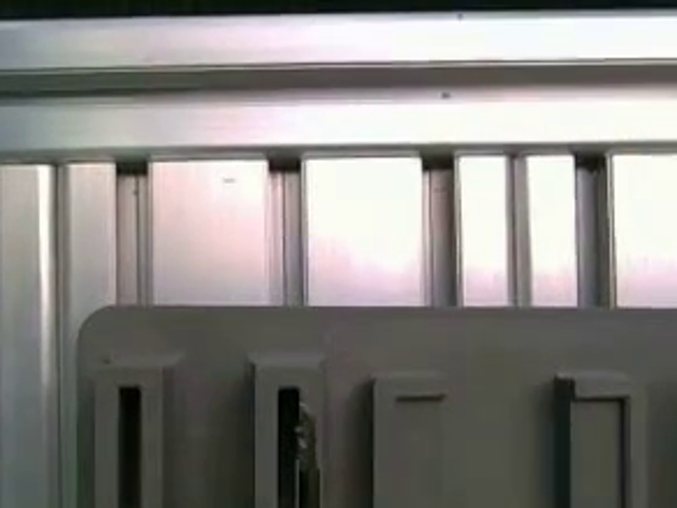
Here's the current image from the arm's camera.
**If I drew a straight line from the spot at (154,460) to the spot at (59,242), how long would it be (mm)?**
66 mm

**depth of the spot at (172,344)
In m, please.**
0.23 m

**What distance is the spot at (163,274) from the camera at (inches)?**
9 in

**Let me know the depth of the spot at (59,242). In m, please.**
0.23 m

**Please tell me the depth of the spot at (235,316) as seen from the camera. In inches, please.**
9 in

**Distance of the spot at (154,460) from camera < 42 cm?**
yes

